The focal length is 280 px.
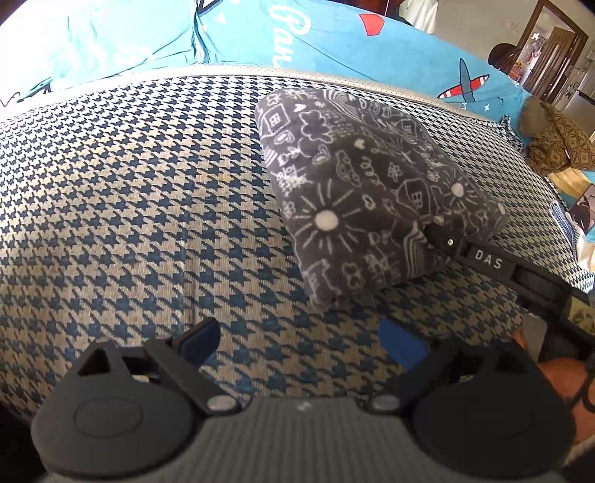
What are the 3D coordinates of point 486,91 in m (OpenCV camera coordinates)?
(0.515, -0.458, 0.544)

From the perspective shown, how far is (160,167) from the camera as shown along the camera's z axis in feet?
0.879

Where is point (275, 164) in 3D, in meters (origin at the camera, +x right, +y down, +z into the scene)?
(-0.024, -0.079, 0.230)

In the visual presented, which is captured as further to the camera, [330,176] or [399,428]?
[330,176]

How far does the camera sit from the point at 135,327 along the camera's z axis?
177 millimetres

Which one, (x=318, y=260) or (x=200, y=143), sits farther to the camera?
(x=200, y=143)

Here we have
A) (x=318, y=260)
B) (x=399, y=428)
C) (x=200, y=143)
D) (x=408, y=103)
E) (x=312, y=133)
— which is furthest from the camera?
(x=408, y=103)

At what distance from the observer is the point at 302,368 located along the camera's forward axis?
7.57 inches

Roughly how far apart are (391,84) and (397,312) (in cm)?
51.8

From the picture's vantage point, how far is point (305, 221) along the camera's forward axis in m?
0.202

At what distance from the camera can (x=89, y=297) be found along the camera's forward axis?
176 millimetres

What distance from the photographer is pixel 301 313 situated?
214 millimetres

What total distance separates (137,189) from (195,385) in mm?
255

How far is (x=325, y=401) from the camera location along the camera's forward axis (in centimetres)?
6.0

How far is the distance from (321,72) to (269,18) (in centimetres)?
15.4

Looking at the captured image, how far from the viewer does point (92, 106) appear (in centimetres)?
30.1

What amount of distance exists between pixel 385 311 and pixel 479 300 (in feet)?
0.422

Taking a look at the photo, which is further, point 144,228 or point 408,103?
point 408,103

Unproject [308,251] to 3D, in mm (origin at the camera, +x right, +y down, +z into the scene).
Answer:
(4, -2, 198)

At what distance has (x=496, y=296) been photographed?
269 millimetres

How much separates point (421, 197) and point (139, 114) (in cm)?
37.6

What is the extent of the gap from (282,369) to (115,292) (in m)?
0.147

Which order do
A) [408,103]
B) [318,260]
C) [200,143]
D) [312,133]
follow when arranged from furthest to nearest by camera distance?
[408,103], [200,143], [312,133], [318,260]
